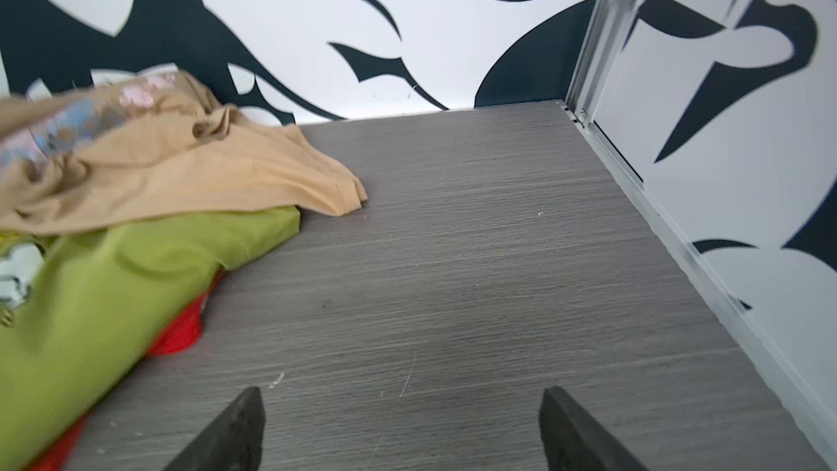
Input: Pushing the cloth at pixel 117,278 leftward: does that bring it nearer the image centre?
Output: no
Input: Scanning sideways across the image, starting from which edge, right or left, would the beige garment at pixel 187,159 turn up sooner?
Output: left
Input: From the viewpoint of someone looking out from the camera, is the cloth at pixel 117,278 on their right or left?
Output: left
